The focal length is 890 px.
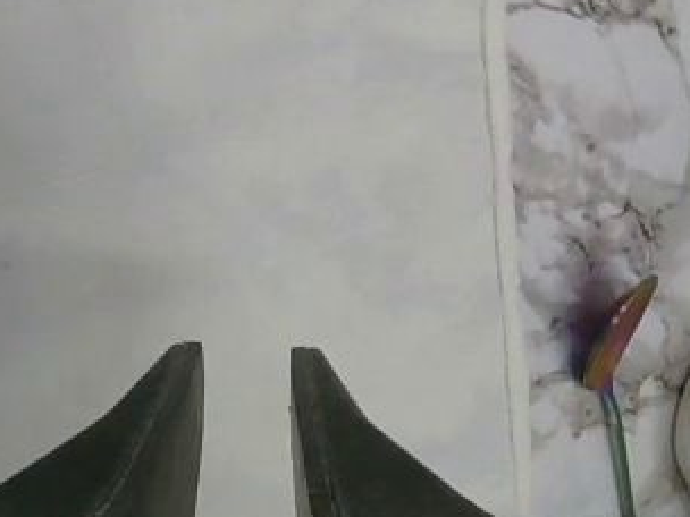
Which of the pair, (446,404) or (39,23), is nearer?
(39,23)

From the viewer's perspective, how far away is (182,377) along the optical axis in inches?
5.00

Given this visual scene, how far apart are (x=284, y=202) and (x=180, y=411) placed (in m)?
0.115

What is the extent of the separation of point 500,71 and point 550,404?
12.5 centimetres

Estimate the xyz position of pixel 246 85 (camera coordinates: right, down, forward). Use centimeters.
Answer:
(-2.4, -4.1, 21.0)

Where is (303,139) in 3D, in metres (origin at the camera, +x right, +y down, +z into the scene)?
(-0.011, -0.030, 0.225)

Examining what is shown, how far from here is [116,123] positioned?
18.9 centimetres

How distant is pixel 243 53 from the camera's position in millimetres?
208

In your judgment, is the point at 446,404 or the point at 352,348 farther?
the point at 446,404

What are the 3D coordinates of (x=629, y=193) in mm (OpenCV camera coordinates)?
(105, -24, 337)

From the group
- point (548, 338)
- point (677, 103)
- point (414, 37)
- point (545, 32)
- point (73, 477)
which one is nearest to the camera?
point (73, 477)

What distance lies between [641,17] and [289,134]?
16.3 cm

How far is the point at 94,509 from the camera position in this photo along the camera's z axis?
80 mm

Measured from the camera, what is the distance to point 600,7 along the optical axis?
30.2 centimetres

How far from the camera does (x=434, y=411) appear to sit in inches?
11.11

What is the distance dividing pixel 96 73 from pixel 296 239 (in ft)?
0.228

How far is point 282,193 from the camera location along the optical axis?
22.4 cm

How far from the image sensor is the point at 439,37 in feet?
0.827

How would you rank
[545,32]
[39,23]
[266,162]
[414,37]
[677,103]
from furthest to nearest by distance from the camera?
[677,103] > [545,32] > [414,37] > [266,162] > [39,23]

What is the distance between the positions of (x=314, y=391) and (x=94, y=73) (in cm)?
9.9

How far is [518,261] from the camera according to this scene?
298 mm

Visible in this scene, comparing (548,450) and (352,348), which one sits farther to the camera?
(548,450)

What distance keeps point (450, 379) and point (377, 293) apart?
48mm
